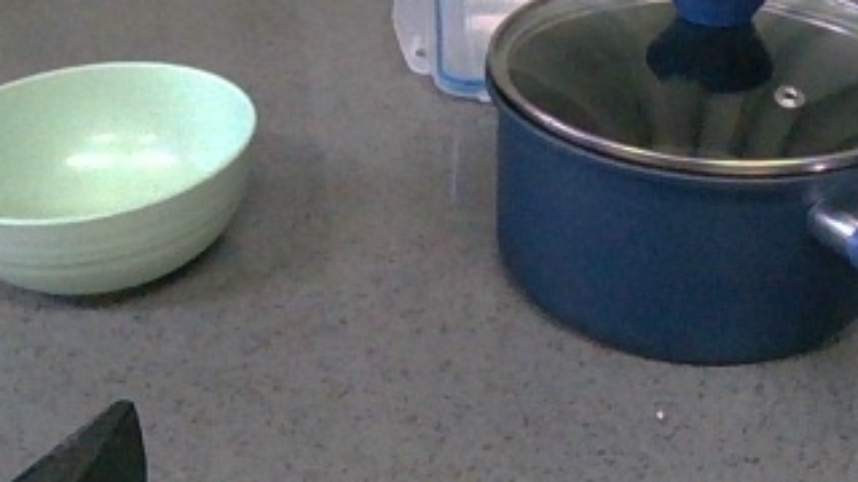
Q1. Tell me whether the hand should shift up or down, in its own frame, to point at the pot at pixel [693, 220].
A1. down

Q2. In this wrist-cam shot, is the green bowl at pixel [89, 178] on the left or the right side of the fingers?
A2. left

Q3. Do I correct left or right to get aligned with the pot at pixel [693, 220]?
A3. right

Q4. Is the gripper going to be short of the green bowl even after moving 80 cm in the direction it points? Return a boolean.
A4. false

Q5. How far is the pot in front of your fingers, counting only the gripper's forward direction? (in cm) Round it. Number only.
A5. 23

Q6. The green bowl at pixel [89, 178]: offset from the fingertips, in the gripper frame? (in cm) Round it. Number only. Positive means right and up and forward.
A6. -19, -17, 35

